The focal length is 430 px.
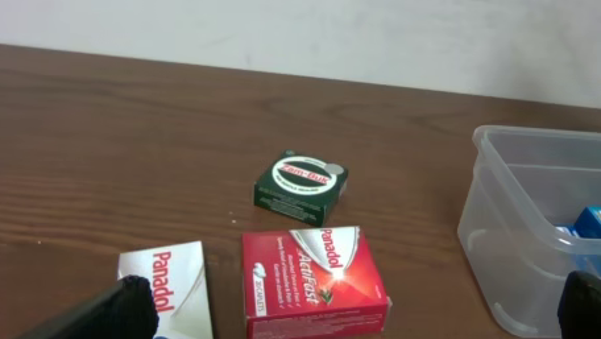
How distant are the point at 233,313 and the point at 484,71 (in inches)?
19.46

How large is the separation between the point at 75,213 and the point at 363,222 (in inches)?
9.02

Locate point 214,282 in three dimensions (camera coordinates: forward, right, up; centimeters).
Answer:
(30.8, -5.8, -7.8)

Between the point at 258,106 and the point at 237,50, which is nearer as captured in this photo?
the point at 258,106

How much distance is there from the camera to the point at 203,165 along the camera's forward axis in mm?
419

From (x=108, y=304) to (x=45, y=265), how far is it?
0.266m

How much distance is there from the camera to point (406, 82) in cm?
60.9

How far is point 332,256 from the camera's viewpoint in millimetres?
293

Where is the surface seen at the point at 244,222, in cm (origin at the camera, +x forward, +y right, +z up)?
(36.0, -4.4, -4.3)

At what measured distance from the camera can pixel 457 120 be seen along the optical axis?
1.785 ft

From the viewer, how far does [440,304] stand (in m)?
0.303

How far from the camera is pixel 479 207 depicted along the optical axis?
0.319 metres

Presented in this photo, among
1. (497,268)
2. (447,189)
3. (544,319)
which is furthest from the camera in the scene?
(447,189)

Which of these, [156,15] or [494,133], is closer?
[494,133]

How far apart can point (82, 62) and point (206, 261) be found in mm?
398

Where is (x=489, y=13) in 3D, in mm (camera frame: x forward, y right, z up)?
(545, 257, 211)

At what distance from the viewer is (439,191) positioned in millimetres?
413

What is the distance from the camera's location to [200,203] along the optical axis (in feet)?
1.229

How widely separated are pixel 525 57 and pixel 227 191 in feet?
1.532

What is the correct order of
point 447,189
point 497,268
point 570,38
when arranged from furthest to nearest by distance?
point 570,38
point 447,189
point 497,268

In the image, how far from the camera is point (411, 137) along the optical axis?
1.622 ft

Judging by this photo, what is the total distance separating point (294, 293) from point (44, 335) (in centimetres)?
20.4

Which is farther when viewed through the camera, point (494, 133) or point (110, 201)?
point (110, 201)
